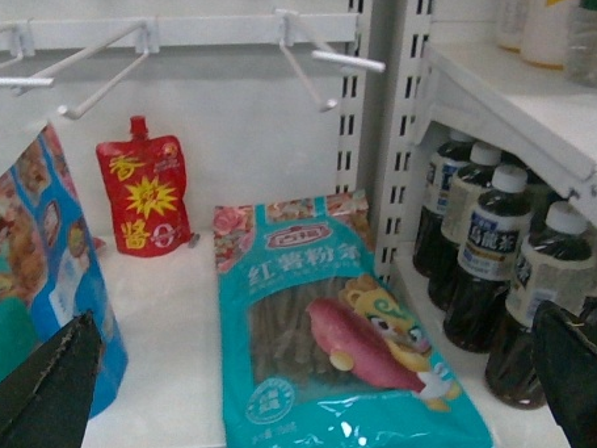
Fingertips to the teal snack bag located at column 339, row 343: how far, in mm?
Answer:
roughly 372 millimetres
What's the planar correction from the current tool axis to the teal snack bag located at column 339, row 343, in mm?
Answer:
57 millimetres to the right; 256 millimetres down
